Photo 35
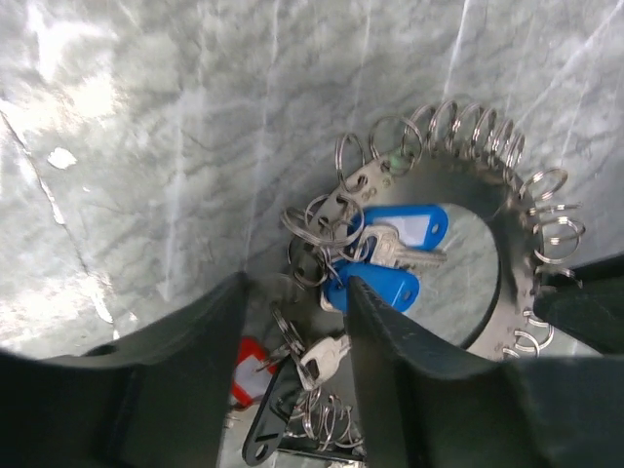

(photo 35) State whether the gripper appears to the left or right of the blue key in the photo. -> Left
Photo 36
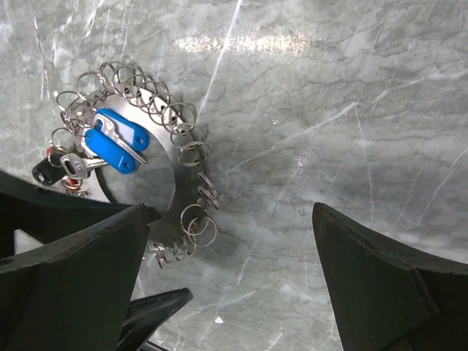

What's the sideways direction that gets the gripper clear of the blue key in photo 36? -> Right
